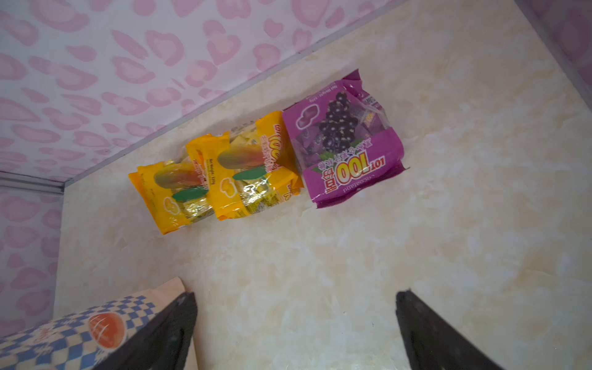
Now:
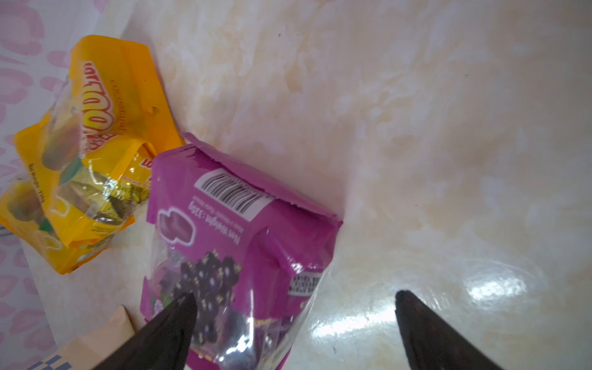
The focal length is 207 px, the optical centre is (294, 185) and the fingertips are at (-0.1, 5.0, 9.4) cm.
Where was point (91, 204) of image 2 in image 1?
[249, 197]
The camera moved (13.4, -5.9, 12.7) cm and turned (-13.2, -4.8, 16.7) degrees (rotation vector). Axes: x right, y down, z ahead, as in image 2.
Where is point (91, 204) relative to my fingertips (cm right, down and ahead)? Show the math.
In image 1: (249, 197)
Lens distortion: small
With the camera's turn undone = (249, 197) rotated by (13.2, 4.8, -16.7) degrees = (265, 160)
Shift in x = 265 − 91 = 174 px
Pixels from centre = 265 − 294 = -29 px
Depth = (focal length × move right − pixels from centre × move ahead) ÷ shift = (207 × 13.4 − (-29) × 12.7) ÷ 174 = (2773.8 − (-368.3)) ÷ 174 = 3142.1 ÷ 174 = 18.1 cm
Right of the camera ≈ -17.8 cm
Down from the camera ≈ 1.5 cm
Offset = (right, down, depth) − fingertips = (-17.8, 1.5, 18.1) − (-0.1, 5.0, 9.4) = (-17.7, -3.5, 8.7) cm
Between the fingers? no
